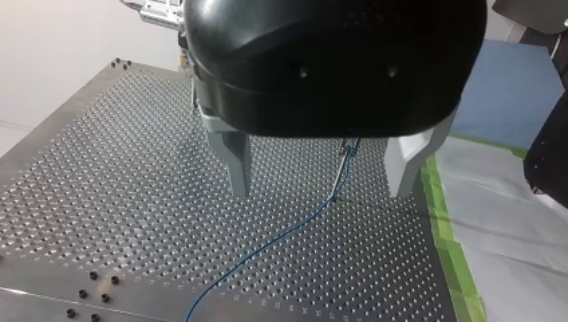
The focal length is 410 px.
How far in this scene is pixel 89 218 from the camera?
64.1 cm

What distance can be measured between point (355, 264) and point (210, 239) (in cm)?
24.0

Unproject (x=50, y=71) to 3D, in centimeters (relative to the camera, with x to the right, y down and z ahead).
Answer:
(-95.7, -40.9, 163.9)

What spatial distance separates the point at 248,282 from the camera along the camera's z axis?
1.973 ft

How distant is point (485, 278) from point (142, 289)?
558 millimetres

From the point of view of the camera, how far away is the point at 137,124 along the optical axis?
869mm

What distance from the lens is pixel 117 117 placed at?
87.3 cm

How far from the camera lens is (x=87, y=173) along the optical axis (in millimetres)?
720

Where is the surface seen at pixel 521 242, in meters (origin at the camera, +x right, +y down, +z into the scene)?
(0.463, 0.136, 0.812)

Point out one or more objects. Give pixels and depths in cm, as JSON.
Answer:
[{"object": "post", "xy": [347, 152], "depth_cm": 72.9}]

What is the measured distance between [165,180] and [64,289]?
0.26 m

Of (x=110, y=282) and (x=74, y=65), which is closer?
(x=110, y=282)

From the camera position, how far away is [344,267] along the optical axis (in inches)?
25.96

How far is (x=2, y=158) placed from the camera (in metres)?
0.70

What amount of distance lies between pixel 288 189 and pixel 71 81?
1300 mm

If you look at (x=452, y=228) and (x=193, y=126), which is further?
(x=193, y=126)

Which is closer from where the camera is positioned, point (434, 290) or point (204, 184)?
point (434, 290)

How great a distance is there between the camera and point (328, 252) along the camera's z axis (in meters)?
0.68
